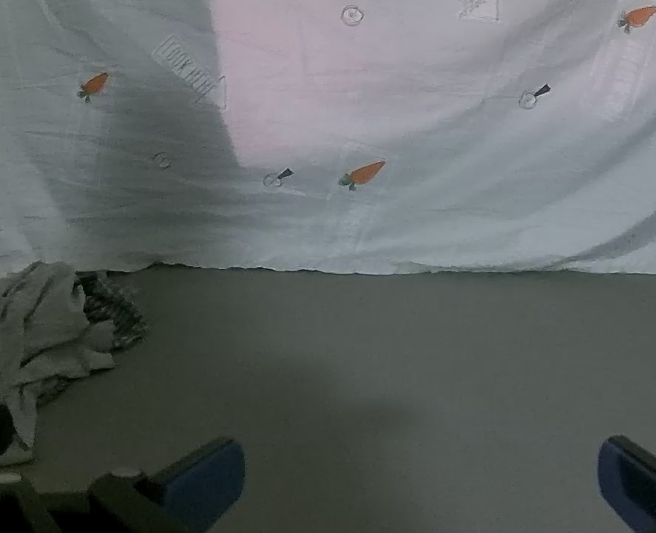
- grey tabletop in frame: true
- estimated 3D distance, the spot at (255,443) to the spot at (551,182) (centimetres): 55.6
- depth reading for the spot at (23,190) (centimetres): 87.9
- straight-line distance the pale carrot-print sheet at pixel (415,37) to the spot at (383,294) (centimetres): 36.7
